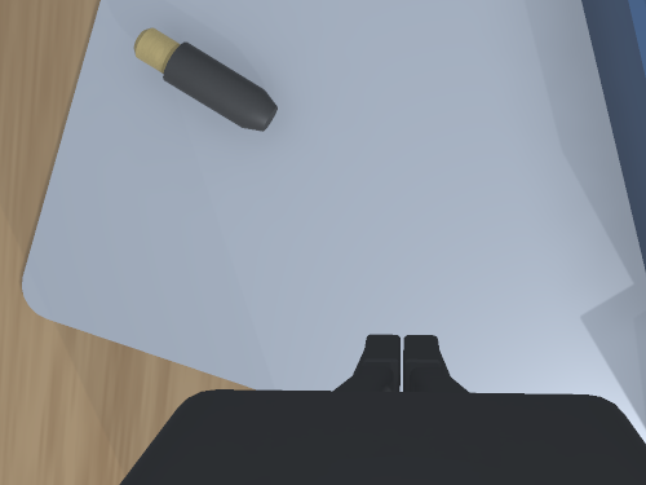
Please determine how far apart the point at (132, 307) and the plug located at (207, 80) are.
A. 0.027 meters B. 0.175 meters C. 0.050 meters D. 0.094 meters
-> D
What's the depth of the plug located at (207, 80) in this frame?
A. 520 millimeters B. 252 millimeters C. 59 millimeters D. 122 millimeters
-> B
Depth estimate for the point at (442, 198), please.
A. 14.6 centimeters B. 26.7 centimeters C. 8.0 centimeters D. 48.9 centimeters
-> B
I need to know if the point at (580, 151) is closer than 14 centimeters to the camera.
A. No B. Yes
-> A
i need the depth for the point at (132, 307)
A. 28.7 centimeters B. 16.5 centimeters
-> A
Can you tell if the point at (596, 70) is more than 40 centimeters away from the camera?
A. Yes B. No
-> B
